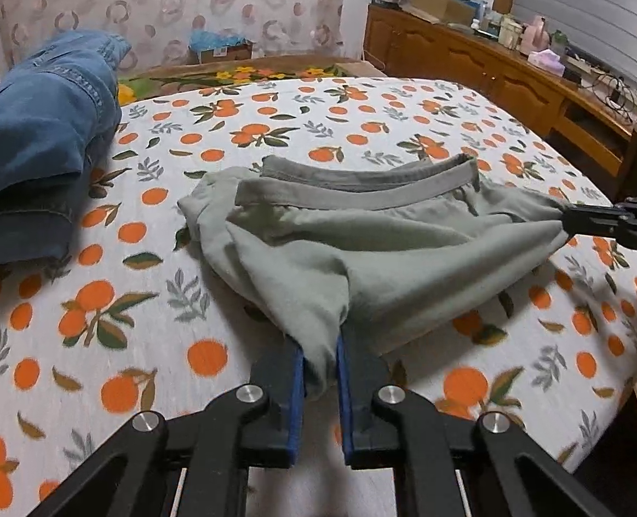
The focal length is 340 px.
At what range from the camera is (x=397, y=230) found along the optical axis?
0.159 meters

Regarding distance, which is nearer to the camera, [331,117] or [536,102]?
[331,117]

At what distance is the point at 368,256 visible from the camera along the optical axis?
146mm

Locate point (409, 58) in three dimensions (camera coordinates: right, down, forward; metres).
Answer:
(0.525, -1.152, 1.674)

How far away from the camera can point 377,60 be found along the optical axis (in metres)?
1.935

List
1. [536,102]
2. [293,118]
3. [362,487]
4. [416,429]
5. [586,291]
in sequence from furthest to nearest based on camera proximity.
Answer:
[536,102] → [293,118] → [586,291] → [362,487] → [416,429]

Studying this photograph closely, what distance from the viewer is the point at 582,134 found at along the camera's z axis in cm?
92.5

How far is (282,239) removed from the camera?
0.151 meters

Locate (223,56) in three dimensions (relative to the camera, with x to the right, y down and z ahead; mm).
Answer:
(-507, -1071, 1526)

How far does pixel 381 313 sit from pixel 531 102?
1.446 m

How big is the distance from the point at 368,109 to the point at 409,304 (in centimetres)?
28.8

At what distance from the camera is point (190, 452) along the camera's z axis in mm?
65

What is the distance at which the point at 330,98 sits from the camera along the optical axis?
0.364 meters

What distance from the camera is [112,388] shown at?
135mm

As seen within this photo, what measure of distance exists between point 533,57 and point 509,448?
5.312 ft

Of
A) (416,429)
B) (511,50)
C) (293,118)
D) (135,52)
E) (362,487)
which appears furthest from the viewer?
(135,52)

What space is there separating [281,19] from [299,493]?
2.190m

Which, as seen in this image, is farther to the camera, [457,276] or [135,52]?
[135,52]

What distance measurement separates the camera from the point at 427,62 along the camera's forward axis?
1.558 metres

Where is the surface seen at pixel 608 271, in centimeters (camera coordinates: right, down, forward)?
(26.2, 1.4, 22.4)

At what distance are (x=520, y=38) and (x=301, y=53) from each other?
1.317 metres

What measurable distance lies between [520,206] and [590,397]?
13.6cm

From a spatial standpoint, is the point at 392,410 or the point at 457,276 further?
the point at 457,276
